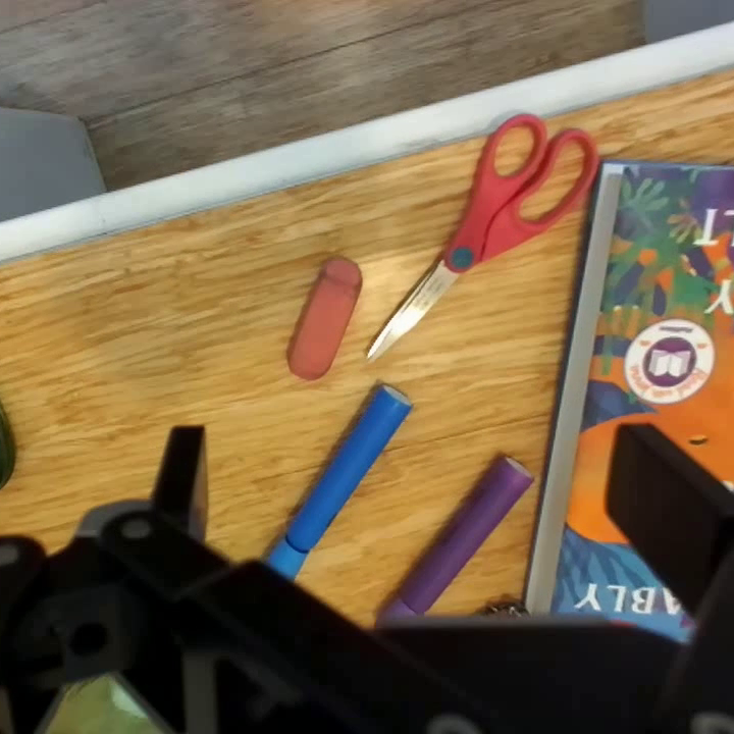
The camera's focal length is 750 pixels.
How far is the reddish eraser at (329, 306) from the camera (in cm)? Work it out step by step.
Physical size: about 6.1 cm
Edges: (300, 378), (348, 259)
Size in pixels = sqrt((348 - 300)^2 + (378 - 259)^2) = 128 px
Distance from the camera = focal length * physical size / size in pixels = 750 * 6.1 / 128 = 35.7 cm
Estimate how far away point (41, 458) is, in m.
0.384
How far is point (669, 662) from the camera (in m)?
0.088
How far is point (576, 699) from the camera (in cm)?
8.3
